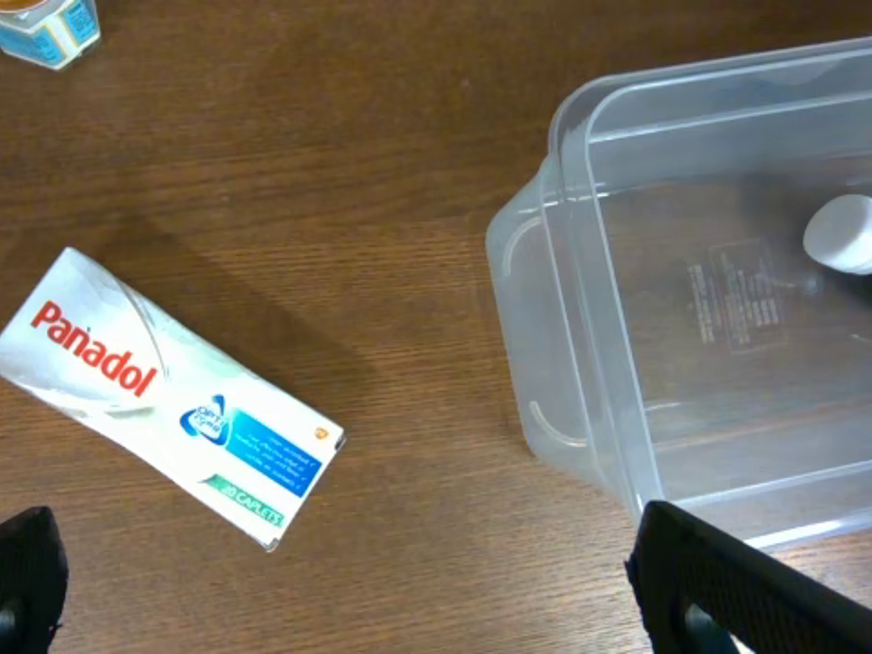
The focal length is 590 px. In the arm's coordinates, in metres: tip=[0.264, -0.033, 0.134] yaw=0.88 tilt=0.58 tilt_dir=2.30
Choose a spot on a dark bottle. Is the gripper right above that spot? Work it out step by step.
Dark bottle: at (867, 238)
Where the gripper would land: (321, 460)
Gap right in the picture ≈ 0.221 m
Gap up in the picture ≈ 0.086 m
Picture right, in the arm's axes = (cos(yaw), sin(yaw)) = (cos(0.88), sin(0.88)) = (0.637, 0.771)
Picture up, in the arm's axes = (-sin(yaw), cos(yaw)) = (-0.771, 0.637)
Move = gap right * picture right + gap up * picture up = 0.221 * (0.637, 0.771) + 0.086 * (-0.771, 0.637) = (0.074, 0.225) m
New position = tip + move = (0.264, -0.033) + (0.074, 0.225) = (0.338, 0.192) m
Length of the move = sqrt(0.074^2 + 0.225^2) = 0.237 m
Lined up (within 0.02 m)? 0.237 >= 0.02, so no
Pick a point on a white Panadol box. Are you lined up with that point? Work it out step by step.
White Panadol box: at (91, 347)
Where the gripper would land: (321, 460)
Gap right in the picture ≈ -0.079 m
Gap up in the picture ≈ 0.038 m
Picture right, in the arm's axes = (cos(yaw), sin(yaw)) = (cos(0.88), sin(0.88)) = (0.637, 0.771)
Picture up, in the arm's axes = (-sin(yaw), cos(yaw)) = (-0.771, 0.637)
Move = gap right * picture right + gap up * picture up = -0.079 * (0.637, 0.771) + 0.038 * (-0.771, 0.637) = (-0.080, -0.037) m
New position = tip + move = (0.264, -0.033) + (-0.080, -0.037) = (0.184, -0.070) m
Length of the move = sqrt((-0.080)^2 + (-0.037)^2) = 0.088 m
Lined up (within 0.02 m)? 0.088 >= 0.02, so no
